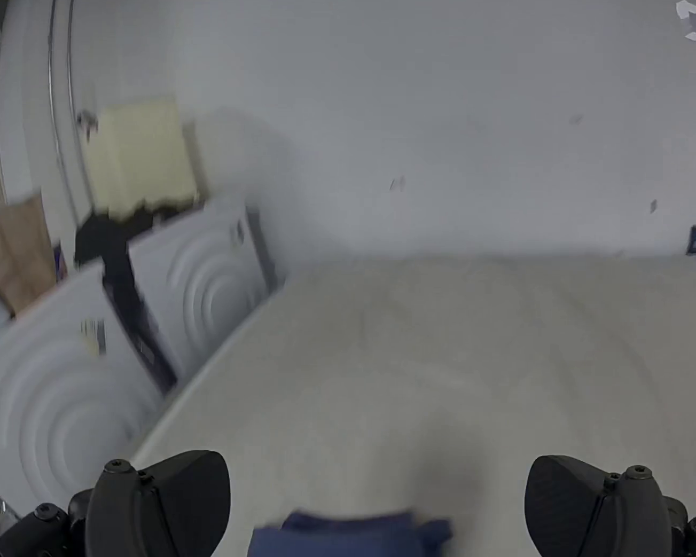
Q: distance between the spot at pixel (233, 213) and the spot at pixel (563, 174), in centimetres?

The 3D distance between the spot at pixel (233, 213) and the spot at pixel (563, 174) comes to 117.9 centimetres.

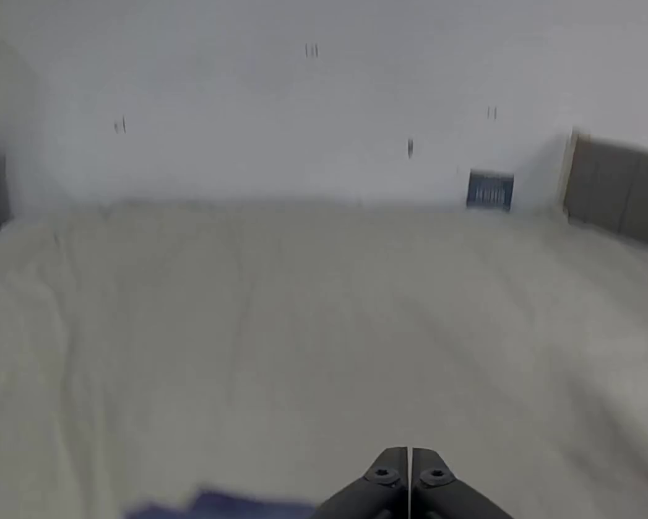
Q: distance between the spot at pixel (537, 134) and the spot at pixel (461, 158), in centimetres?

The 3D distance between the spot at pixel (537, 134) and the spot at pixel (461, 158) comes to 31.4 centimetres.

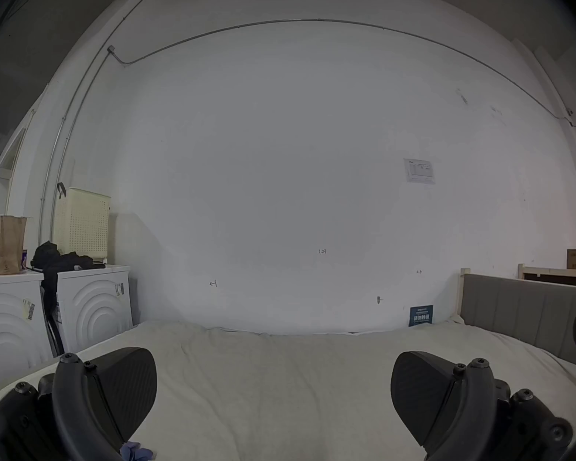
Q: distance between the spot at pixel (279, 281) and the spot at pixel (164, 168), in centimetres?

The 3D distance between the spot at pixel (279, 281) and the spot at pixel (164, 168) comes to 110.1 centimetres.

